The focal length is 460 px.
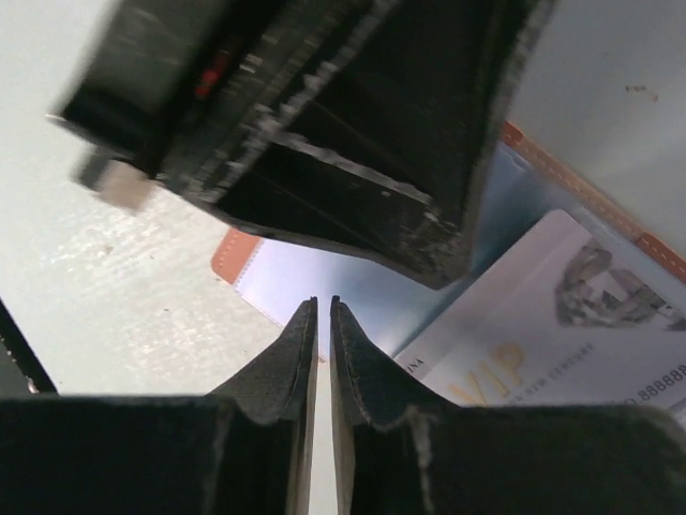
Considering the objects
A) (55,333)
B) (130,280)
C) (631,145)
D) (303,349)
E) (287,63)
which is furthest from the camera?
(55,333)

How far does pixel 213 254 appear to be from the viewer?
0.18 metres

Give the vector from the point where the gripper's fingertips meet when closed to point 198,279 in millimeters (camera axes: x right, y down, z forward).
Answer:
(-52, -8, 37)

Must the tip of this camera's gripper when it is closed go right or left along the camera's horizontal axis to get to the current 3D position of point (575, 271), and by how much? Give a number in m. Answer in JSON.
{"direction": "right", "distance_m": 0.070}

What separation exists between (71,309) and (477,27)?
217 millimetres

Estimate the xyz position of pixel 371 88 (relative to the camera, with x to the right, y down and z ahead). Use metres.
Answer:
(0.005, -0.031, 0.085)

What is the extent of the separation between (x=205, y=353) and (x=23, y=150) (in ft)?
0.39

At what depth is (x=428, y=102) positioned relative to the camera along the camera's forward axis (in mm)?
87

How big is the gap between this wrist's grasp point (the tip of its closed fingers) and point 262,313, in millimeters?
41

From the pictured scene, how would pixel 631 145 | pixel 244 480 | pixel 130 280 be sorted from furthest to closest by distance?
1. pixel 130 280
2. pixel 631 145
3. pixel 244 480

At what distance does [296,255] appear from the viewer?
167 millimetres

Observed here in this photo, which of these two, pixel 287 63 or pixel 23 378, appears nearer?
pixel 287 63

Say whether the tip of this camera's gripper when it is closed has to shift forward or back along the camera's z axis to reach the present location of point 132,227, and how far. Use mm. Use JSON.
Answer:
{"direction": "forward", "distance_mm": 39}

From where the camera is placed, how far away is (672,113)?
121mm

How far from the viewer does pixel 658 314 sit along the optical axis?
12.5cm

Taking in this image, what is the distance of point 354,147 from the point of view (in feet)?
0.30

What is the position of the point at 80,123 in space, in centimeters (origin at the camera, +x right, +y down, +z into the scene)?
(-3.4, -1.7, 5.8)

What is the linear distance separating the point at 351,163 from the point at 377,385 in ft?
0.14

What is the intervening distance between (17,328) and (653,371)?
0.28 m

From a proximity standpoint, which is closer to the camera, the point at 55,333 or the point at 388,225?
the point at 388,225

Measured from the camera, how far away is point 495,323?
139 millimetres

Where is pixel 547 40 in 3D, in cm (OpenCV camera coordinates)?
(5.4, -5.8, 12.3)

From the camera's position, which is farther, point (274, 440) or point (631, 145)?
point (631, 145)

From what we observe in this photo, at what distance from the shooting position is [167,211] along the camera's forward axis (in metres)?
0.18

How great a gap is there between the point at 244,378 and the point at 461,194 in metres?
0.06

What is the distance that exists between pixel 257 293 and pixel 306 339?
7.6cm

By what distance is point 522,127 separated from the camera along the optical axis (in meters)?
0.13
